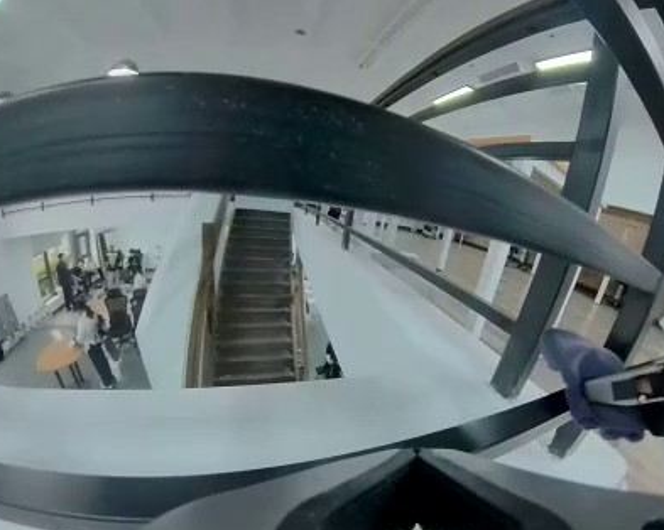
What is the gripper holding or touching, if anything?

The gripper at the bottom edge doesn't appear to be holding anything.

The stairway at (254,294) vs the point at (377,118): is the first one farther from the camera?

Yes.

At what distance from the camera does the point at (264,302) appear (m)?

4.33 metres.

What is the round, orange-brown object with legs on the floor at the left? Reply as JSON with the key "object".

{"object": "table"}

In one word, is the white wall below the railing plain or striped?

Plain

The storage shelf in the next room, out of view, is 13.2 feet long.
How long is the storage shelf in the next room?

13.2 feet

